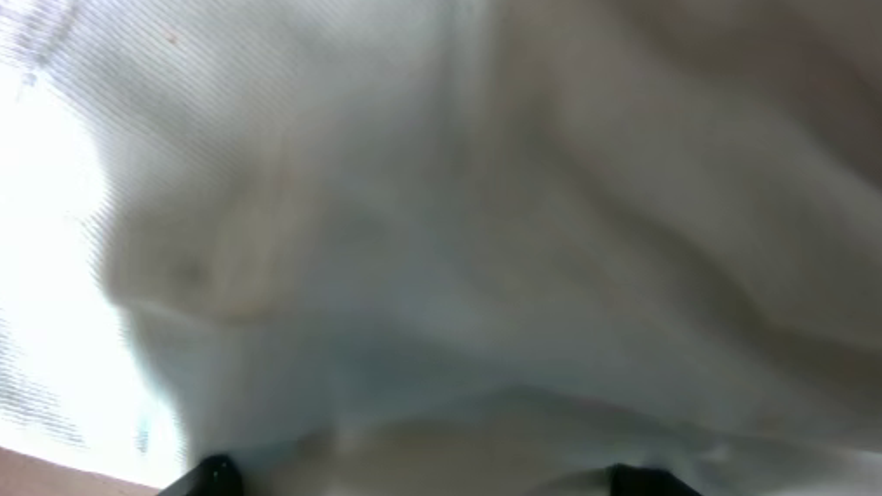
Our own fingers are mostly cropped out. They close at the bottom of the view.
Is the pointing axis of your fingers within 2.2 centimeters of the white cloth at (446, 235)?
Nope
